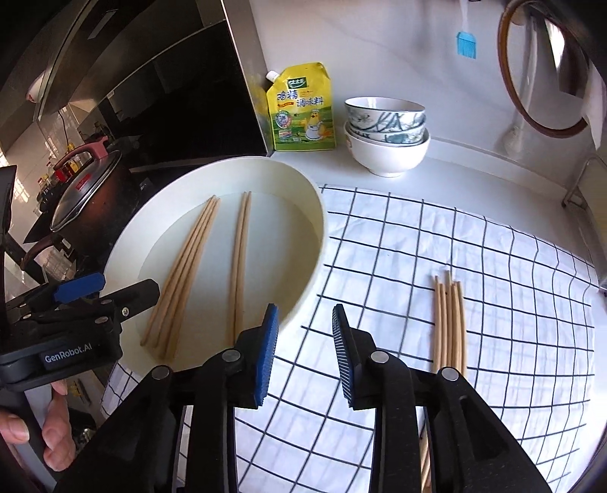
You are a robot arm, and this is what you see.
**How far is point column 288, row 168 beyond point column 142, row 300 as seen from the camera? Use mm.**
137 millimeters.

**Please report the distance between the lens and point column 463, row 191. Use mm.**
307 millimeters.

**Depth to point column 467, row 204, please. Use mm.**
291 millimeters.

